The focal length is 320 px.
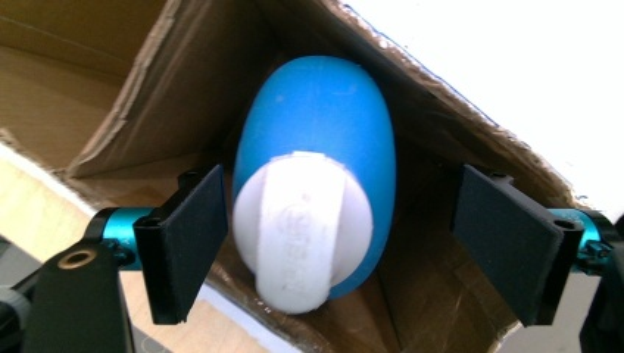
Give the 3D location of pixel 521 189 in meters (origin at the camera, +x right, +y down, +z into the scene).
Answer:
(0.070, 0.004, 0.106)

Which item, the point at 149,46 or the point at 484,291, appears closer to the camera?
the point at 149,46

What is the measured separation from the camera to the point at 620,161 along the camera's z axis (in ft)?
0.81

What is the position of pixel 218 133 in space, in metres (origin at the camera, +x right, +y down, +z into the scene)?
(-0.067, -0.031, 0.230)

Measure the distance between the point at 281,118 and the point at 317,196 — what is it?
35mm

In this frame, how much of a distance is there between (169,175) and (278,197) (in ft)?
0.32

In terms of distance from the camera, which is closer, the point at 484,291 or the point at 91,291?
the point at 91,291

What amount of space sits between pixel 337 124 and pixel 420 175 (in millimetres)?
179

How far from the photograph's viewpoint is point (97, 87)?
0.20 m

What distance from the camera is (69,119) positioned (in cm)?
14.0

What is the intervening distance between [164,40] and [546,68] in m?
0.27

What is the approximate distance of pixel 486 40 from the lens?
241mm

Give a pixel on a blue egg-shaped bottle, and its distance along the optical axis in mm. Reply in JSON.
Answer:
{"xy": [317, 138], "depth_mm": 98}

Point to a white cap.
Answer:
(298, 227)

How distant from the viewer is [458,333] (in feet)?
0.45

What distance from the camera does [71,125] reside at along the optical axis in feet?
0.45

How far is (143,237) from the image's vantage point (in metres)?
0.07

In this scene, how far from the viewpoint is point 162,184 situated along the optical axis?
0.15m

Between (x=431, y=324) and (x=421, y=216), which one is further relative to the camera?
(x=421, y=216)
